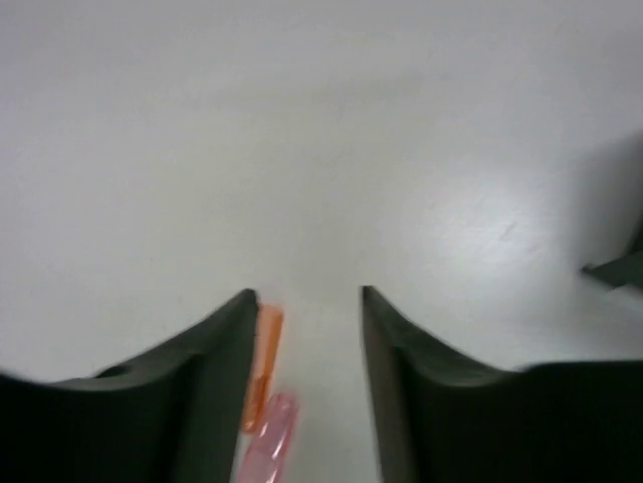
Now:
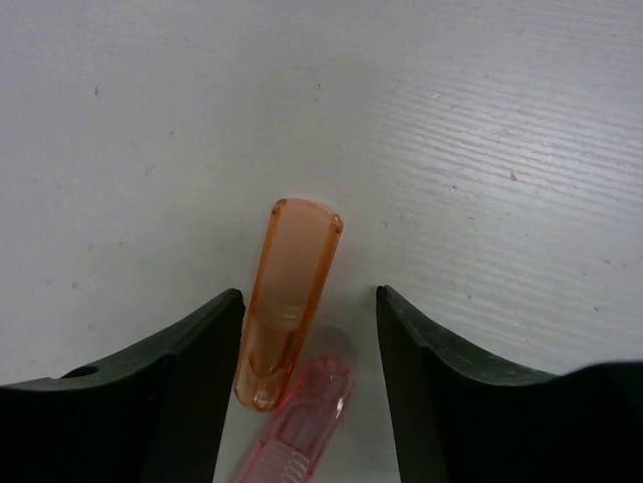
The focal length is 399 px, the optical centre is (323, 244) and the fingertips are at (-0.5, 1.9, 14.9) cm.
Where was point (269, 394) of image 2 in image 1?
[250, 421]
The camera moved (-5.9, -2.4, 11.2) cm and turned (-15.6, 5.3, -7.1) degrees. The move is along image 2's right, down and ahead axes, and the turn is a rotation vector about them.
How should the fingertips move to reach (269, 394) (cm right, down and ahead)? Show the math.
Match in image 1: (250, 421)
Lens distortion: small
With the camera's turn undone = (250, 421) rotated by (15.6, -5.3, 7.1) degrees = (204, 293)
Shift in y = 293 - 394 = -101 px
Pixels from centre = 293 - 244 = 49 px
Depth = (focal length · move down - pixels from centre · move ahead) / shift = (399 · (-2.4) - 49 · 11.2) / (-101) = (-957.6 - 548.8) / (-101) = -1506.4 / (-101) = 14.9 cm
Right of the camera = (x - centre x) · depth / focal length = (269 - 323) · 14.9 / 399 = -2.0 cm
Down from the camera = (y - centre y) · depth / focal length = (394 - 244) · 14.9 / 399 = 5.6 cm
From the fingertips = (right, down, depth) - fingertips = (-2.0, 5.6, 14.9) - (-0.5, 1.9, 14.9) = (-1.5, 3.7, 0.0) cm
Between the fingers? no
